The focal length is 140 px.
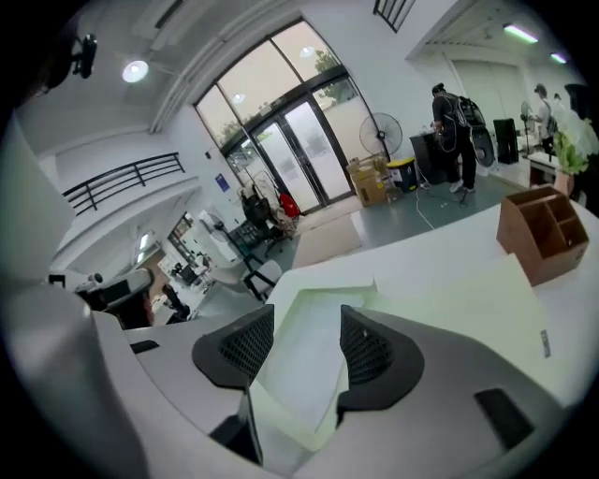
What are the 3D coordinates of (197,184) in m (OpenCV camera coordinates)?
(-3.086, -1.520, 3.305)

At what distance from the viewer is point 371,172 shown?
2.198 m

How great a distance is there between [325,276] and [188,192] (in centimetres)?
454.1

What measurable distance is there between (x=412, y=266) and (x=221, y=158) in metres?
4.360

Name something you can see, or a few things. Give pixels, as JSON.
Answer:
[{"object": "brown wooden desk organizer", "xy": [548, 231]}, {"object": "folder", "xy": [450, 290]}]

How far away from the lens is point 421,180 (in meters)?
2.112

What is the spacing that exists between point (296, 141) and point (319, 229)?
208.4 centimetres

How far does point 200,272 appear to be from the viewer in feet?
14.349

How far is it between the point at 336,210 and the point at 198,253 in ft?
19.307

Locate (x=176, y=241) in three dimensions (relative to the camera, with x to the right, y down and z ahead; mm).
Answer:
(-6025, 171, 5196)

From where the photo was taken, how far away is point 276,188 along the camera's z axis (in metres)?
3.243

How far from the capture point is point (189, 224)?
455.9cm

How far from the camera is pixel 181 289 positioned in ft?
13.068

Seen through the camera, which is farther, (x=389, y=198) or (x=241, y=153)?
(x=241, y=153)

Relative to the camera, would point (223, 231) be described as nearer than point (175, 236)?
Yes

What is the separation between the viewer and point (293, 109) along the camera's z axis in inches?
96.82

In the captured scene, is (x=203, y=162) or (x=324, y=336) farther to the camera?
(x=203, y=162)

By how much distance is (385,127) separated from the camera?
6.519 feet
